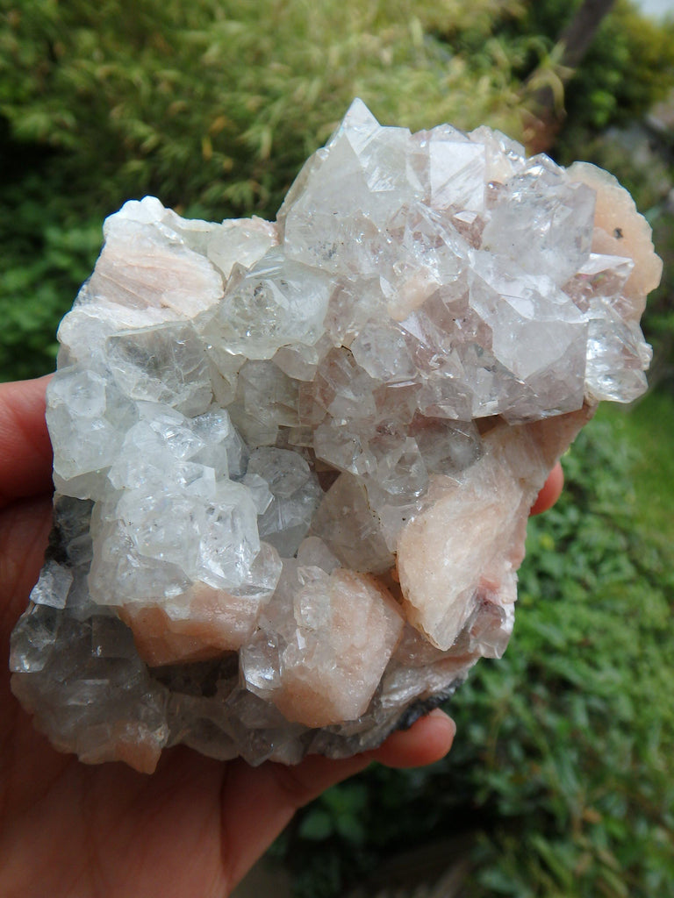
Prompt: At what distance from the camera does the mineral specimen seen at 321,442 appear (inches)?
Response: 6.0 in

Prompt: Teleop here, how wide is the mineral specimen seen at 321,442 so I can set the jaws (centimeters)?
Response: 8.2 cm

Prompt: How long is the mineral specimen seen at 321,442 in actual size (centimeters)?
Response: 12.0 cm

